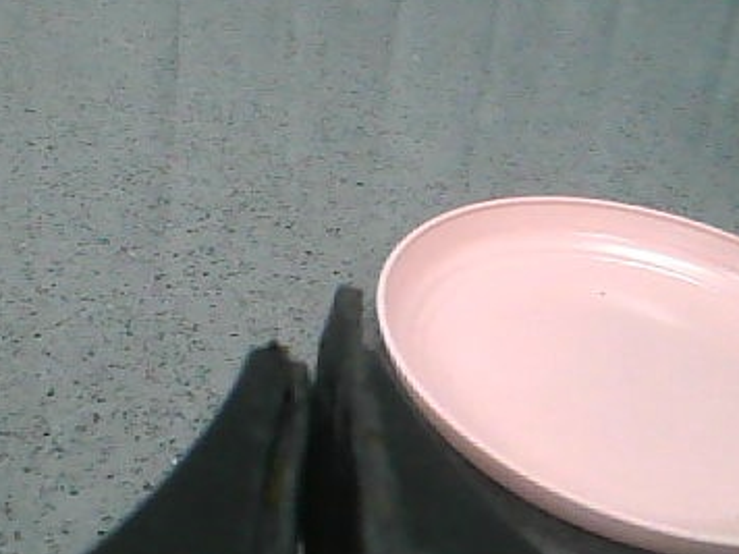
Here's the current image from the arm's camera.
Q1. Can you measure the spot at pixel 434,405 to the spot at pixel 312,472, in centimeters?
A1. Approx. 22.9 cm

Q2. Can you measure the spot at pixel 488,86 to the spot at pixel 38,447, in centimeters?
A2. Approx. 39.4 cm

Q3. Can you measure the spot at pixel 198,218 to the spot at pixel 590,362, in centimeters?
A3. Approx. 18.0 cm

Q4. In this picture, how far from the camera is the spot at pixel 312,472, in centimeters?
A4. Approx. 11.5 cm

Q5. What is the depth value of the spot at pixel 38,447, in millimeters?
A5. Approx. 327 mm

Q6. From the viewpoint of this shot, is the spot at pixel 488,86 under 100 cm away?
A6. Yes

